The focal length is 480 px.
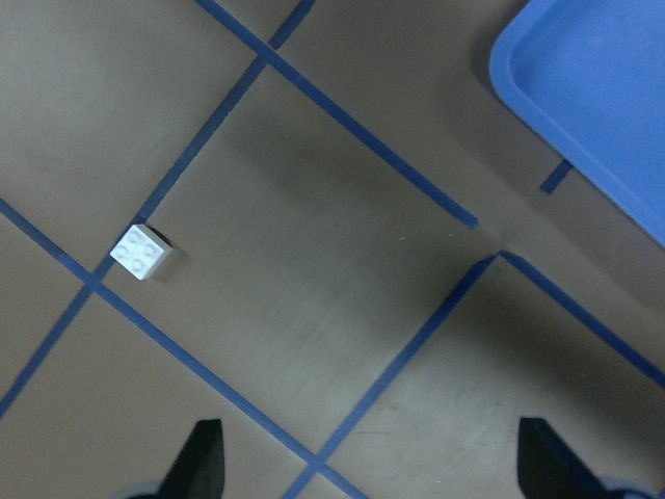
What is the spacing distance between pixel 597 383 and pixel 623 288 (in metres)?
0.080

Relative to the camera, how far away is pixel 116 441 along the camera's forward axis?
1.370ft

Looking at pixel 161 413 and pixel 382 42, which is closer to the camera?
pixel 382 42

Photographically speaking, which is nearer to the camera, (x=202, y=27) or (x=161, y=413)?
(x=202, y=27)

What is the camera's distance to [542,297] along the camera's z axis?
0.388 meters

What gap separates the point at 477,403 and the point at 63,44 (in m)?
0.449

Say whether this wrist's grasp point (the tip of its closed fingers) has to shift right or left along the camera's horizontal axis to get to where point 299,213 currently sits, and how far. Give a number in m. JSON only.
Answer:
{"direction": "left", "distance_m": 0.042}

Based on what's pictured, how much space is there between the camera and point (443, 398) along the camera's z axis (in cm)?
39.9

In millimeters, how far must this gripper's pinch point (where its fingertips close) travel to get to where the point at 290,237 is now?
249

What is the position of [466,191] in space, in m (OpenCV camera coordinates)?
(0.103, -0.046, 0.384)

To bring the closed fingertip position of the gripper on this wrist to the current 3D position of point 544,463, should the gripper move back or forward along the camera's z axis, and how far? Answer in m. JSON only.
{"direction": "back", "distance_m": 0.034}

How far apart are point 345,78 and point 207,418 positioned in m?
0.307

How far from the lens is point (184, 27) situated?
0.384 meters

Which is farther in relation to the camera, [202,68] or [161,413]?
[161,413]

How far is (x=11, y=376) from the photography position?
0.418 metres

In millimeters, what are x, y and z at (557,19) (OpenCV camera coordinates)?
(168, -175, 365)

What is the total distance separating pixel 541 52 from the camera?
37.1 centimetres

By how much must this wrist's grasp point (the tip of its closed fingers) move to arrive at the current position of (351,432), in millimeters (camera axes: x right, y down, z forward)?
(1, 97, 246)

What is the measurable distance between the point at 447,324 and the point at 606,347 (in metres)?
0.129

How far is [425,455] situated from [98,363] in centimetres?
29.0

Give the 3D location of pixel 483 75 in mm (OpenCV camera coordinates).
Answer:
(115, -136, 376)

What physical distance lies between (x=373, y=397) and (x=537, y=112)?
25.7cm

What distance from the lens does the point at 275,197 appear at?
0.392m

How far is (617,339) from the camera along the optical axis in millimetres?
387

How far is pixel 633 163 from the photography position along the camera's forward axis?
37.4 cm
